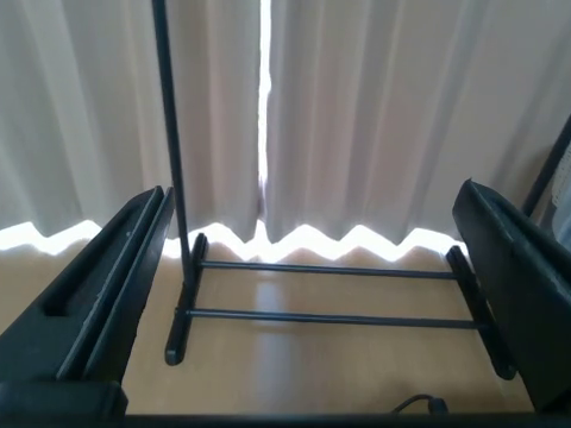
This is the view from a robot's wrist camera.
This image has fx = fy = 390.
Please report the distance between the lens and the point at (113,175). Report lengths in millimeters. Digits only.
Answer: 975
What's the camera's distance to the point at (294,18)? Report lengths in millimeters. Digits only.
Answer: 738
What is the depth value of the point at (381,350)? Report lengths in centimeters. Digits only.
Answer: 88.1
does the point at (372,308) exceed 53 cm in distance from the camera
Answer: yep
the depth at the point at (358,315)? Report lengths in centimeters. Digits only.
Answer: 95.1
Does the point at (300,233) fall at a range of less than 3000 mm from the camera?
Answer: yep
